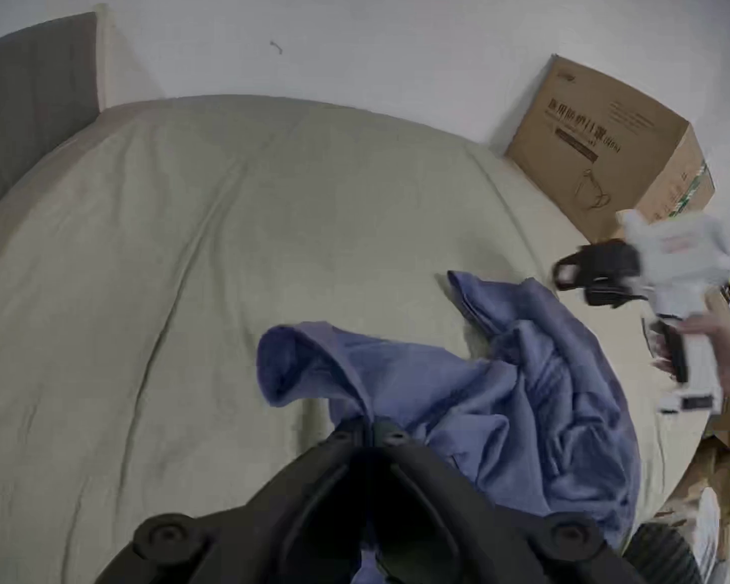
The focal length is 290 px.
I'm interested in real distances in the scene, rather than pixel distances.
Judging from the image, how far is pixel (579, 181) from pixel (327, 251)?
~34.0 in
Please determine how far apart pixel (295, 427) and pixel (445, 151) are.
~30.3 in
What's the distance to pixel (210, 500) from the camera position?
~5.4 in
Report the point-to-point distance between pixel (154, 199) and pixel (222, 477).
~13.6 in
Looking at this photo, what's the depth of pixel (579, 181)?
~27.3 in
Nearer to camera: pixel (445, 151), or pixel (154, 199)?
pixel (154, 199)
how much behind pixel (222, 477) is pixel (327, 251)
~6.4 in
